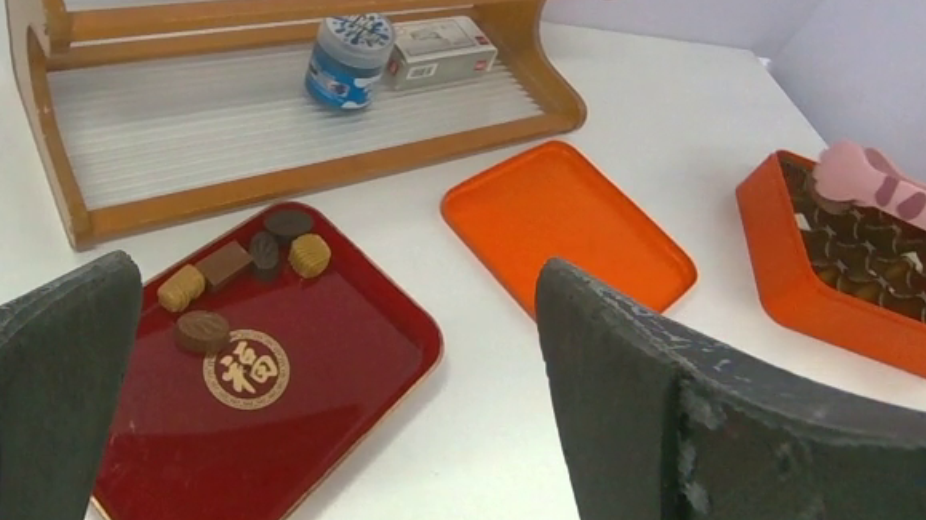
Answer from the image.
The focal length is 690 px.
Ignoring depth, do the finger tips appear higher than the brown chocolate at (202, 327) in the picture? Yes.
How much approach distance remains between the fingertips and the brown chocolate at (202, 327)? 12.9 cm or so.
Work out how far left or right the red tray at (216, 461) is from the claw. Probably 8.1 cm to the left.
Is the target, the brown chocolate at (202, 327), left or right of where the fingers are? Left, no doubt.
